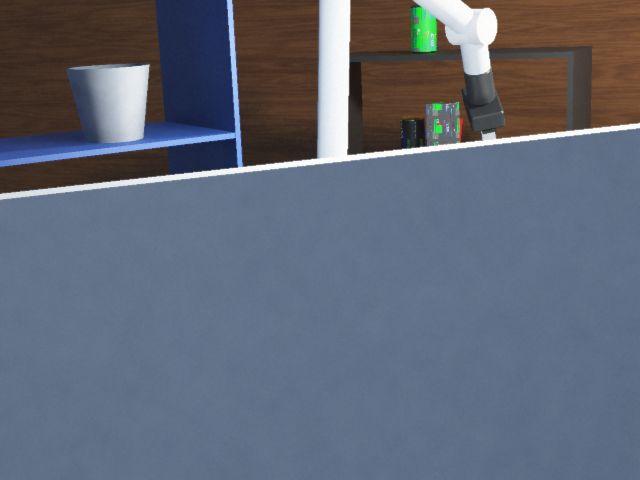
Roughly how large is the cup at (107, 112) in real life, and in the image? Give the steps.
True size: about 7.9 cm
Edge pixels: (107, 65), (107, 142)
Size in pixels = 142 - 65 = 77 px
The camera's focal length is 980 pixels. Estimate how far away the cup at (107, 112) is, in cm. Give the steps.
Depth = focal length * true size / size in pixels = 980 * 7.9 / 77 = 100.5 cm
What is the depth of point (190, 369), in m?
0.644
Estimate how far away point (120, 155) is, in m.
4.071
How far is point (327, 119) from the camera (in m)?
1.285
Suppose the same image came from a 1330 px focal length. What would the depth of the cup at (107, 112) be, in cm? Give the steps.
Depth = focal length * true size / size in pixels = 1330 * 7.9 / 77 = 136.5 cm
